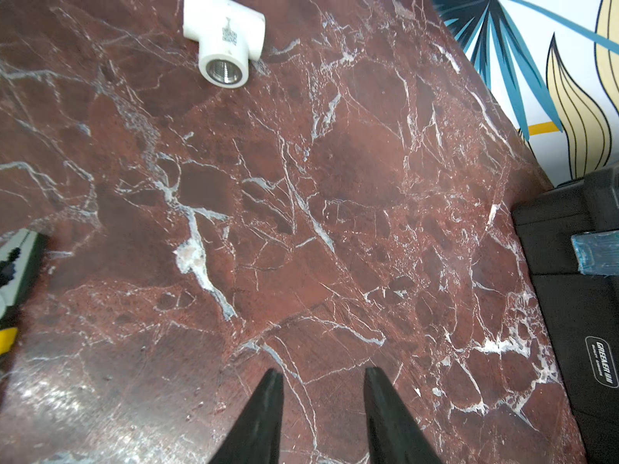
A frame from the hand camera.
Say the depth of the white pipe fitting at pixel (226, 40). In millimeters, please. That's 202 millimeters.
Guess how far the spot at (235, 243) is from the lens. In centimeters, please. Somewhere near 21.9 centimeters.
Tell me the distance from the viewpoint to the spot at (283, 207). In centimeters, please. It's about 23.8 centimeters away.
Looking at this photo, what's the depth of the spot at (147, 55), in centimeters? It's roughly 21.5 centimeters from the lens.
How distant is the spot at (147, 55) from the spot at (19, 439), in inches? I'd say 10.0 inches.
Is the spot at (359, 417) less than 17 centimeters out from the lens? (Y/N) N
